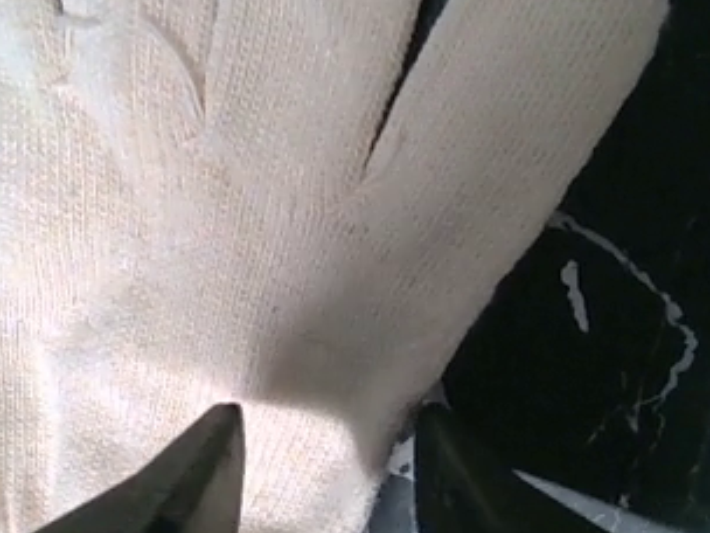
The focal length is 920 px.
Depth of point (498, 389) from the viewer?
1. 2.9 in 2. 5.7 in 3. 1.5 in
2.

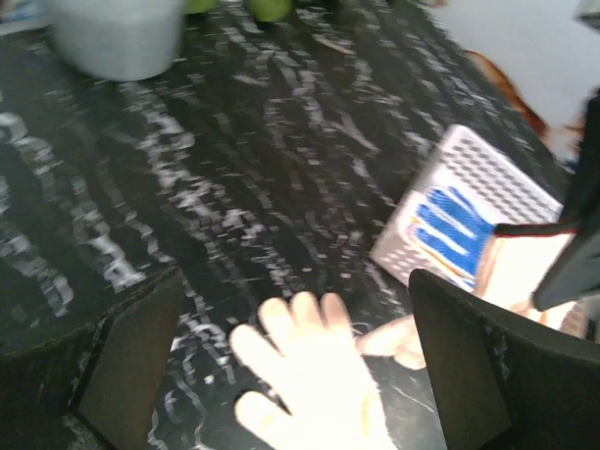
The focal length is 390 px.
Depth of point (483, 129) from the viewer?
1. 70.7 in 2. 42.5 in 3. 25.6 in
3.

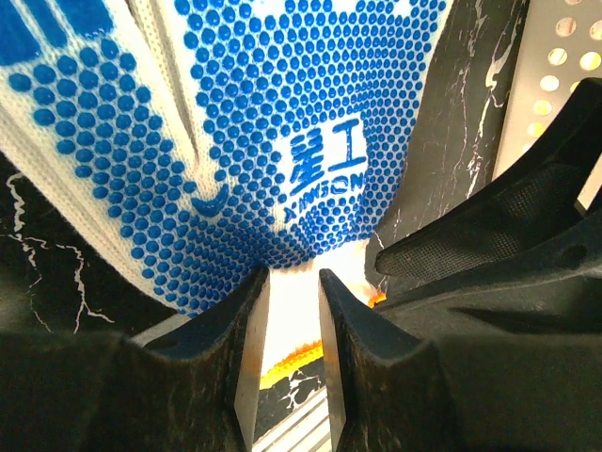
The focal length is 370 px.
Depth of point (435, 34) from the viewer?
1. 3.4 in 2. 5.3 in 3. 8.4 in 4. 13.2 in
2.

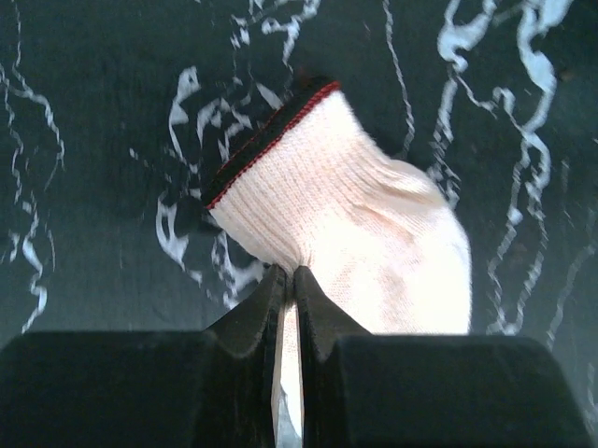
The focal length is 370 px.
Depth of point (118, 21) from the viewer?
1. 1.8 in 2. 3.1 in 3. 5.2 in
3.

